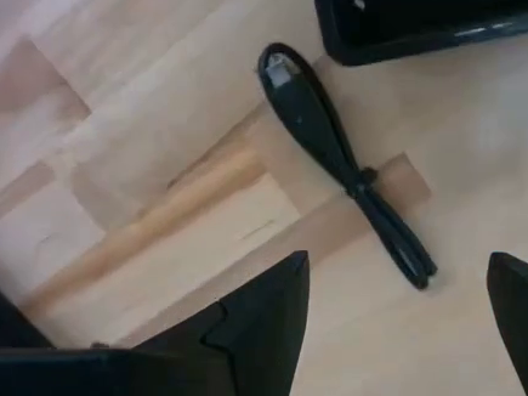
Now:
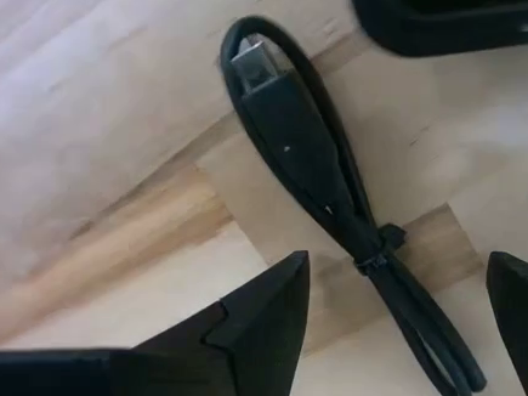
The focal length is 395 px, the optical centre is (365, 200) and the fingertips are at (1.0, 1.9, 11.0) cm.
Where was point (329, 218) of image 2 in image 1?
[329, 164]
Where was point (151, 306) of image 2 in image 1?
[215, 233]
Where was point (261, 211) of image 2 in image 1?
[285, 164]
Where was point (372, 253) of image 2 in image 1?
[357, 186]
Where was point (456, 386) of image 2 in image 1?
[418, 275]
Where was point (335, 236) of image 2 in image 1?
[334, 175]
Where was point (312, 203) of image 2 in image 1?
[317, 156]
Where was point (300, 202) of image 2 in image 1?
[310, 154]
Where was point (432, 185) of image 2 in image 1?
[393, 140]
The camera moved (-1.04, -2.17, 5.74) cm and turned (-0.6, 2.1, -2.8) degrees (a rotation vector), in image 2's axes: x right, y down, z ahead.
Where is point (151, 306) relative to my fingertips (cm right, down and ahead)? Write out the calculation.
Same point in image 1: (215, 233)
Lens distortion: small
Corrected for the turn = (215, 233) rotated by (0.6, -2.1, 2.8) degrees = (197, 221)
Parallax in y = 221 - 306 = -85 px
Pixels from centre = 221 - 200 = 21 px
Depth = (focal length · move down - pixels from centre · move ahead) / parallax = (395 · (-2.17) - 21 · 5.74) / (-85) = (-857.15 - 120.54) / (-85) = -977.69 / (-85) = 11.5 cm
Right of the camera = (x - centre x) · depth / focal length = (151 - 365) · 11.5 / 395 = -6.2 cm
Down from the camera = (y - centre y) · depth / focal length = (306 - 200) · 11.5 / 395 = 3.1 cm
From the fingertips = (right, down, depth) - fingertips = (-6.2, 3.1, 11.5) - (1.0, 1.9, 11.0) = (-7.2, 1.2, 0.5) cm
Between the fingers? no
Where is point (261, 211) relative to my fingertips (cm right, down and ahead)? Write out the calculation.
Same point in image 1: (285, 164)
Lens distortion: small
Corrected for the turn = (285, 164) rotated by (0.6, -2.1, 2.8) degrees = (272, 155)
Parallax in y = 155 - 211 = -56 px
Pixels from centre = 155 - 200 = -45 px
Depth = (focal length · move down - pixels from centre · move ahead) / parallax = (395 · (-2.17) - (-45) · 5.74) / (-56) = (-857.15 - (-258.3)) / (-56) = -598.85 / (-56) = 10.7 cm
Right of the camera = (x - centre x) · depth / focal length = (261 - 365) · 10.7 / 395 = -2.8 cm
Down from the camera = (y - centre y) · depth / focal length = (211 - 200) · 10.7 / 395 = 0.3 cm
From the fingertips = (right, down, depth) - fingertips = (-2.8, 0.3, 10.7) - (1.0, 1.9, 11.0) = (-3.8, -1.6, -0.3) cm
Between the fingers? maybe
